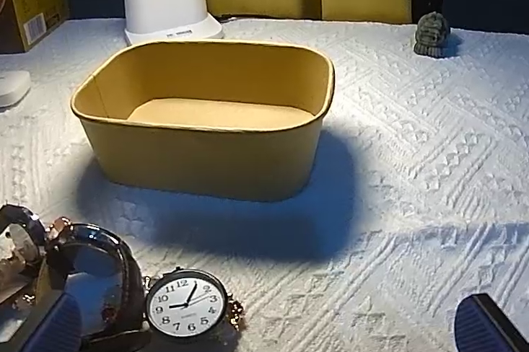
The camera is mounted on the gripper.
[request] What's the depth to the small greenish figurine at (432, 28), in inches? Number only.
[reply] 15.9
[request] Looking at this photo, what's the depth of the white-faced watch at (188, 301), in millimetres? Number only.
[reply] 195
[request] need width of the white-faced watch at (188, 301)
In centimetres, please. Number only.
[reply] 4.5
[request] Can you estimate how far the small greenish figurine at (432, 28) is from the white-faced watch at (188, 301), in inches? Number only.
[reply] 13.9
